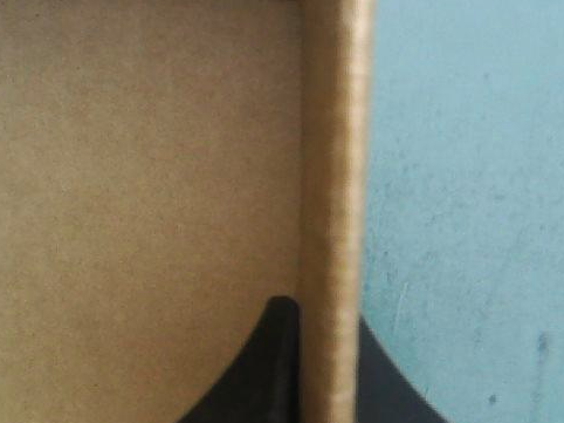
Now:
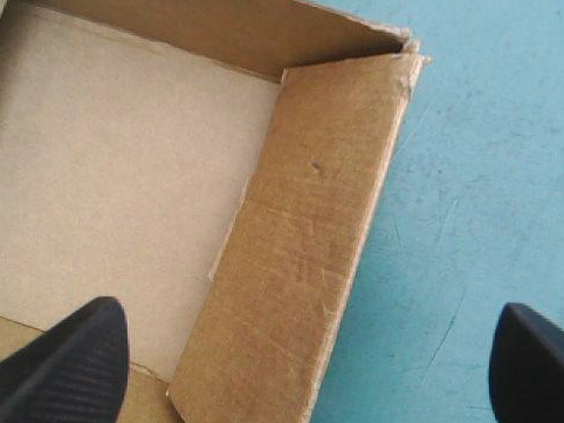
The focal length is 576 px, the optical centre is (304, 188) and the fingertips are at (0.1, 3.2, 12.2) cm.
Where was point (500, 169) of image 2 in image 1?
[448, 243]
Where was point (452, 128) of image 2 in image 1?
[392, 205]
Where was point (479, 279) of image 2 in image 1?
[442, 367]
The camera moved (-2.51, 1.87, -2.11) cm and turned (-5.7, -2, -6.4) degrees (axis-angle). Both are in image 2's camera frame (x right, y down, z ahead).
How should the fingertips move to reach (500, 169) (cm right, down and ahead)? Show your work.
Match in image 1: (448, 243)
Lens distortion: small
Corrected for the turn = (448, 243) rotated by (5.7, 2, 6.4) degrees = (465, 203)
Shift in x = 465 - 500 = -35 px
Pixels from centre = 465 - 304 = 161 px
Depth = (focal length * move right - pixels from centre * move ahead) / shift = (576 * (-2.51) - 161 * (-2.11)) / (-35) = (-1445.76 - (-339.71)) / (-35) = -1106.05 / (-35) = 31.6 cm
Right of the camera = (x - centre x) * depth / focal length = (500 - 304) * 31.6 / 576 = 10.8 cm
Down from the camera = (y - centre y) * depth / focal length = (169 - 188) * 31.6 / 576 = -1.0 cm
Offset = (right, down, depth) - fingertips = (10.8, -1.0, 31.6) - (0.1, 3.2, 12.2) = (10.7, -4.2, 19.4) cm
Is that point where the fingertips would close? no
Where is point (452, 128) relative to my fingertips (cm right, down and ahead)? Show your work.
Match in image 1: (392, 205)
Lens distortion: small
Corrected for the turn = (392, 205) rotated by (5.7, 2, 6.4) degrees = (414, 159)
Shift in x = 414 - 452 = -38 px
Pixels from centre = 414 - 304 = 110 px
Depth = (focal length * move right - pixels from centre * move ahead) / shift = (576 * (-2.51) - 110 * (-2.11)) / (-38) = (-1445.76 - (-232.1)) / (-38) = -1213.66 / (-38) = 31.9 cm
Right of the camera = (x - centre x) * depth / focal length = (452 - 304) * 31.9 / 576 = 8.2 cm
Down from the camera = (y - centre y) * depth / focal length = (128 - 188) * 31.9 / 576 = -3.3 cm
Offset = (right, down, depth) - fingertips = (8.2, -3.3, 31.9) - (0.1, 3.2, 12.2) = (8.1, -6.5, 19.7) cm
Is that point where the fingertips would close? no
